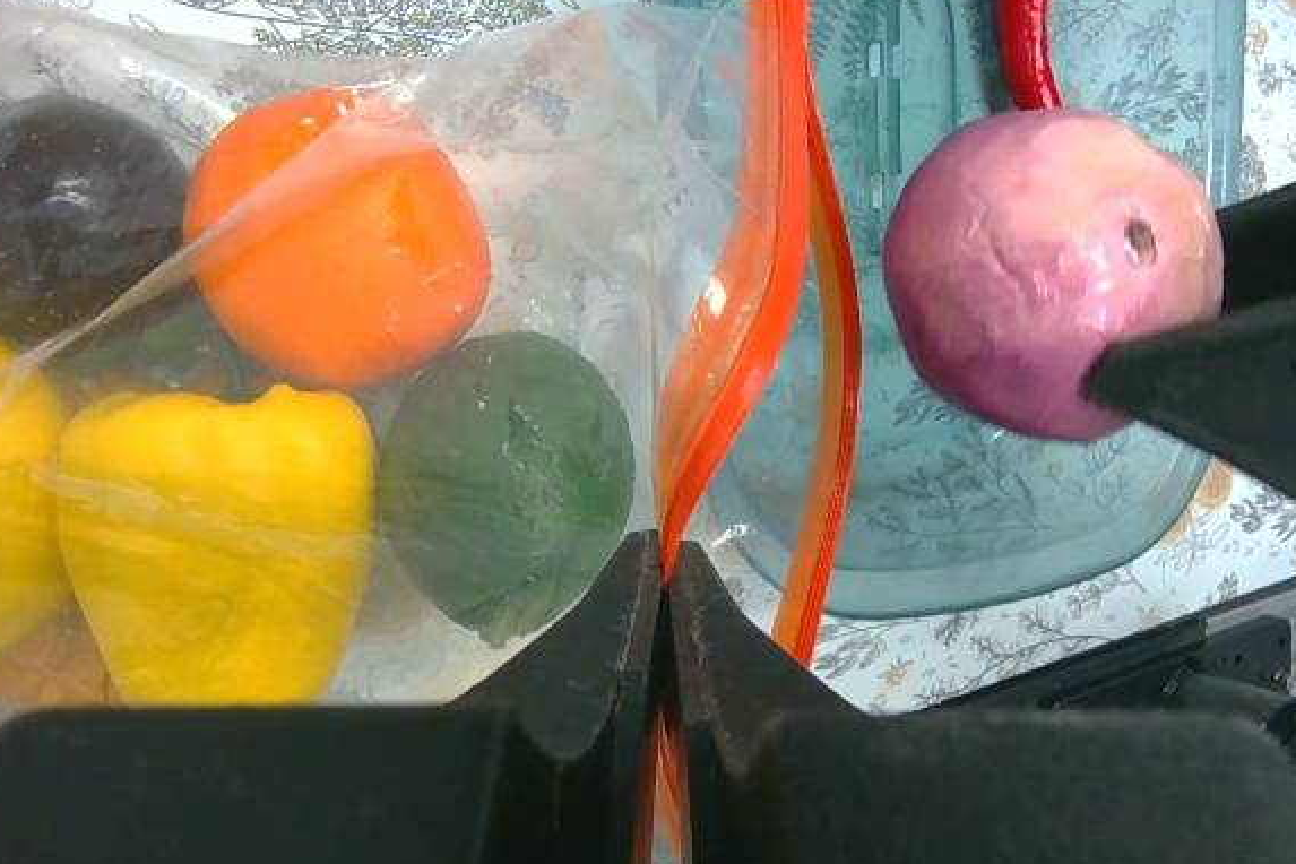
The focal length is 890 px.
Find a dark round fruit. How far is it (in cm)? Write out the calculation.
Position in the image: (73, 191)
Edges: (76, 98), (76, 322)
Size in the image = 322 - 98 = 224 px
True size ≈ 6.0 cm
Depth = focal length × true size / size in the image = 890 × 6.0 / 224 = 23.8 cm
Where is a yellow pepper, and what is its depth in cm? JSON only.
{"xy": [216, 521], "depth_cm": 21.0}
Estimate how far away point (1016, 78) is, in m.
0.383
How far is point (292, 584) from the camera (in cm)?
21.9
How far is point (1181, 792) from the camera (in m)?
0.031
